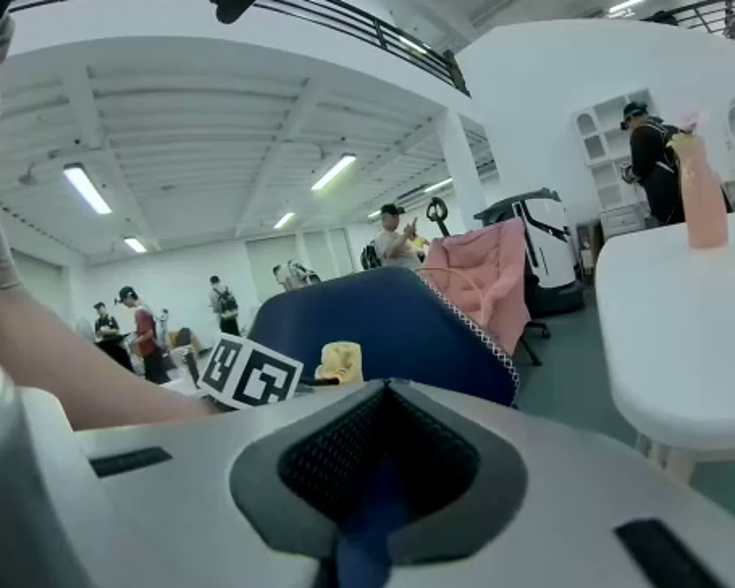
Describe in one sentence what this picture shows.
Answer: A wide-angle view of a large white indoor space where several people, some with backpacks and caps, are standing around, with a dark blue padded item, a pink chair and a white table holding a pink vase nearer the camera.
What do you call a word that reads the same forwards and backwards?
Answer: A palindrome
How far does the chair located at (x=390, y=325) lie from the point of view of this shot? Roughly is fine.
Answer: Maybe 371mm.
does the camera sit more than 230mm from the spot at (x=299, y=331)
Return a boolean.
Answer: true
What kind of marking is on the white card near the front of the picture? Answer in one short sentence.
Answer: It has black, blocky square markers printed on it.
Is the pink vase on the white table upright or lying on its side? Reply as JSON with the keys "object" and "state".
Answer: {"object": "pink vase", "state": "upright"}
